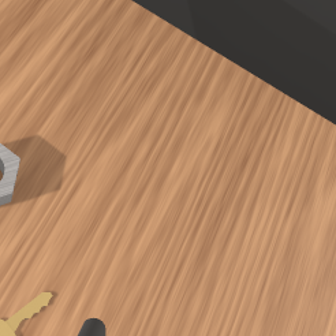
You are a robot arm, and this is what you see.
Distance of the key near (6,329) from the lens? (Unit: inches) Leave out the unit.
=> 13.0
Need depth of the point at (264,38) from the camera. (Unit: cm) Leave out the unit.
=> 88.6
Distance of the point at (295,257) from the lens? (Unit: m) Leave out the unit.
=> 0.400
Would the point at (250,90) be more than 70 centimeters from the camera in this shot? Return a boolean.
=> false
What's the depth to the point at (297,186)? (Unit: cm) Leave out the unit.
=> 42.0
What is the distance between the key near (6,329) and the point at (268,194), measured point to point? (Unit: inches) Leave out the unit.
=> 7.8
